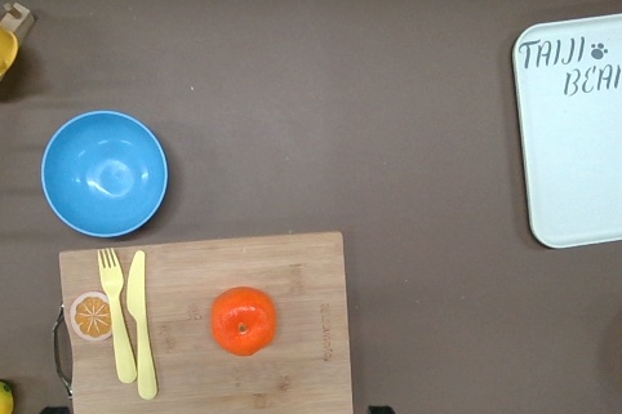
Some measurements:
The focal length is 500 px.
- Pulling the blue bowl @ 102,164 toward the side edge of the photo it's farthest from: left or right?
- Right
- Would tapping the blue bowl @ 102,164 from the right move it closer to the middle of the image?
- No
